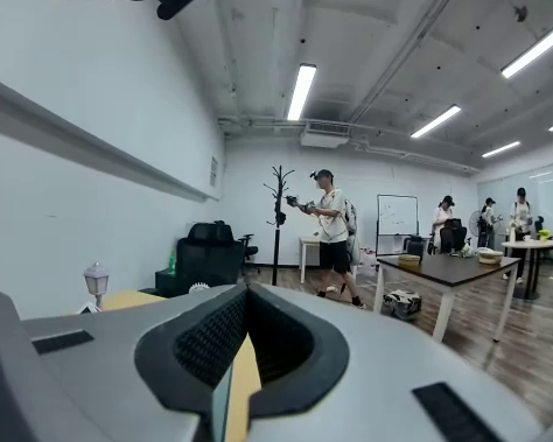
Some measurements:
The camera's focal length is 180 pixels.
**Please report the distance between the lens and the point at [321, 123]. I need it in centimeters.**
335.8 centimeters

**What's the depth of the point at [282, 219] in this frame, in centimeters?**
218.7 centimeters

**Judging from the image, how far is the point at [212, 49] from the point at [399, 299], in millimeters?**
4035 millimeters

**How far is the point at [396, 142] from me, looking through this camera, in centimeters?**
408.6 centimeters

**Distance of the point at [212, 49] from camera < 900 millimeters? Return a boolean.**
false

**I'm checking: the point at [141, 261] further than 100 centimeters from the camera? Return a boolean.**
true

